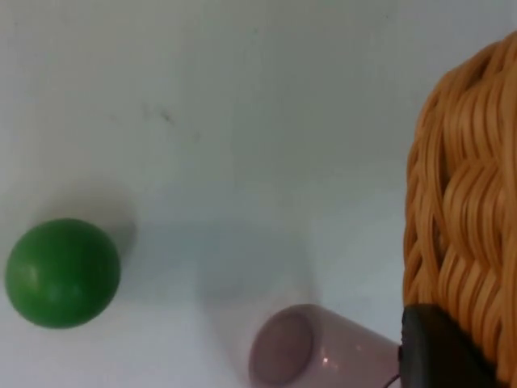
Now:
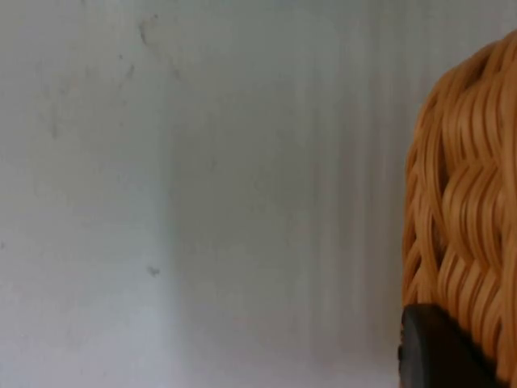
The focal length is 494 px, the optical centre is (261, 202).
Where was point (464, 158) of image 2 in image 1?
moved
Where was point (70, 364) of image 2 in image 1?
[72, 39]
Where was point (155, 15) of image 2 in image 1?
out of view
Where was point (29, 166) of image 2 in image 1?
out of view
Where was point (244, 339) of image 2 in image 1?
[199, 60]
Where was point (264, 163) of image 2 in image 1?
out of view
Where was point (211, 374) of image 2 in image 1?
[175, 79]
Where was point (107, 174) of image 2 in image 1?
out of view
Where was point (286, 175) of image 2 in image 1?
out of view
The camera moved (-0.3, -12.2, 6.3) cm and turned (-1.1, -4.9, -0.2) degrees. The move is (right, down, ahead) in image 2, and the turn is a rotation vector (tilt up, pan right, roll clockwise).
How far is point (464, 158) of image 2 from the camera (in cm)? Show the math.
Same point in image 1: it moved, so can't triangulate
Estimated depth ~ 11.3 cm
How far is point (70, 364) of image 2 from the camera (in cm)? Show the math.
Same point in image 1: (72, 39)
Lens distortion: small
Without the rotation = (72, 39) rotated by (1.1, 4.9, 0.2) degrees = (119, 33)
Shift in y = 33 - 364 = -331 px
Pixels from centre = 33 - 202 = -169 px
Depth = (focal length * move down - pixels from centre * move ahead) / shift = (494 * (-12.2) - (-169) * 6.3) / (-331) = (-6026.8 - (-1064.7)) / (-331) = -4962.1 / (-331) = 15.0 cm
